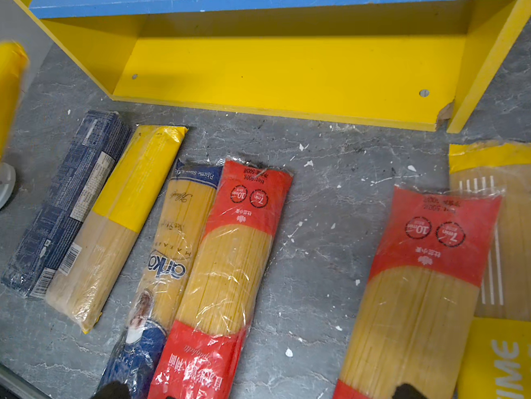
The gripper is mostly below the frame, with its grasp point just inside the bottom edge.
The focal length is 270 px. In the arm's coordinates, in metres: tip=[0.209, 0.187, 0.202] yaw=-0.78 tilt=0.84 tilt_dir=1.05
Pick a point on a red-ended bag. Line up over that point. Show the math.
Red-ended bag: pixel (418, 299)
Going straight down, the gripper lands at: (311, 358)
Error right in the image ~ 0.096 m
Error up in the image ~ 0.046 m
Image right, in the arm's axes = (cos(yaw), sin(yaw)) = (cos(-0.78), sin(-0.78)) = (0.711, -0.703)
Image up, in the arm's axes = (-sin(yaw), cos(yaw)) = (0.703, 0.711)
Move = error right * image right + error up * image up = 0.096 * (0.711, -0.703) + 0.046 * (0.703, 0.711) = (0.101, -0.035) m
Goal = tip + move = (0.209, 0.187) + (0.101, -0.035) = (0.310, 0.152) m
Length of the move = sqrt(0.101**2 + (-0.035)**2) = 0.107 m
Already lined up (within 0.02 m)? 0.107 >= 0.02, so no
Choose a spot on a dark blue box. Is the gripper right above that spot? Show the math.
Dark blue box: pixel (69, 201)
Going straight down, the gripper lands at: (311, 358)
Error right in the image ~ -0.310 m
Error up in the image ~ 0.186 m
Image right, in the arm's axes = (cos(yaw), sin(yaw)) = (cos(-0.78), sin(-0.78)) = (0.711, -0.703)
Image up, in the arm's axes = (-sin(yaw), cos(yaw)) = (0.703, 0.711)
Move = error right * image right + error up * image up = -0.310 * (0.711, -0.703) + 0.186 * (0.703, 0.711) = (-0.090, 0.350) m
Goal = tip + move = (0.209, 0.187) + (-0.090, 0.350) = (0.119, 0.537) m
Length of the move = sqrt((-0.090)**2 + 0.350**2) = 0.361 m
Lined up (within 0.02 m)? 0.361 >= 0.02, so no
